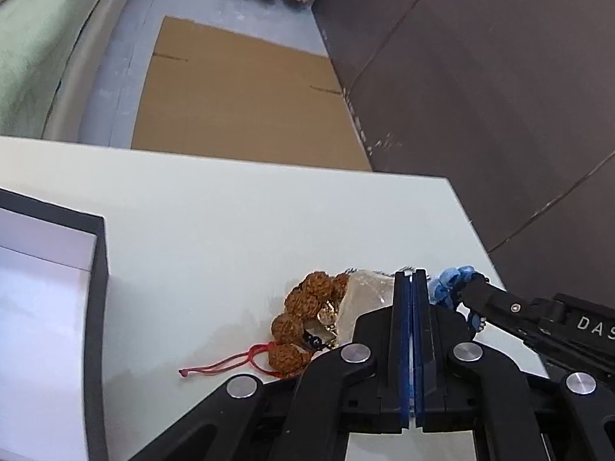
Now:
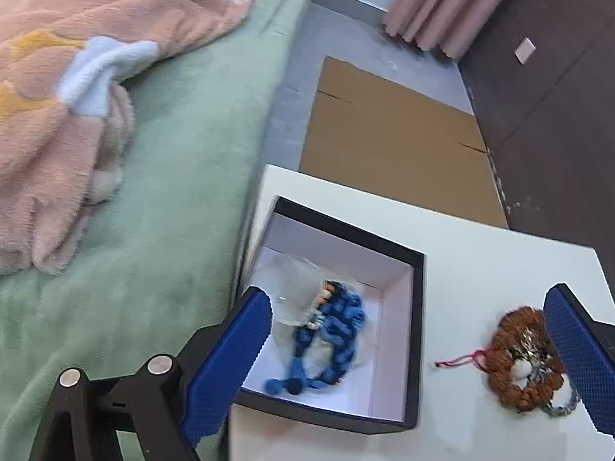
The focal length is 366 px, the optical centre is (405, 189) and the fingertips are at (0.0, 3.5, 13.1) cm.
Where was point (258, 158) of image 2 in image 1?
[0, 132]
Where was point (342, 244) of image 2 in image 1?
[23, 220]
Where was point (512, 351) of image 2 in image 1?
[308, 339]
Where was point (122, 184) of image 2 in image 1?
out of view
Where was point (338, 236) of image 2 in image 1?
[18, 212]
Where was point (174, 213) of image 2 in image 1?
out of view
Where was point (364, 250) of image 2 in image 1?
[44, 222]
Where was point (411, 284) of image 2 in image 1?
[93, 259]
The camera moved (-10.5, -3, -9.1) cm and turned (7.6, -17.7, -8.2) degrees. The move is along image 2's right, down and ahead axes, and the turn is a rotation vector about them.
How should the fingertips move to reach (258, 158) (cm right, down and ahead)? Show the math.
Same point in image 1: (0, 132)
Lens distortion: too large to triangulate
Depth: about 31.9 cm
Right of the camera: about -13.7 cm
Down from the camera: about -2.9 cm
Offset = (right, down, depth) - fingertips = (-13.7, -2.9, 31.9) - (0.0, 3.5, 13.1) = (-13.7, -6.4, 18.8) cm
Is that point where the fingertips would close? no
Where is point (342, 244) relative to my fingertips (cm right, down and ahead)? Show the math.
Same point in image 1: (23, 220)
Lens distortion: too large to triangulate
Depth: about 23.7 cm
Right of the camera = (x - centre x) * depth / focal length = (342 - 405) * 23.7 / 366 = -4.1 cm
Down from the camera = (y - centre y) * depth / focal length = (244 - 189) * 23.7 / 366 = 3.6 cm
Offset = (right, down, depth) - fingertips = (-4.1, 3.6, 23.7) - (0.0, 3.5, 13.1) = (-4.1, 0.1, 10.6) cm
Is that point where the fingertips would close? no
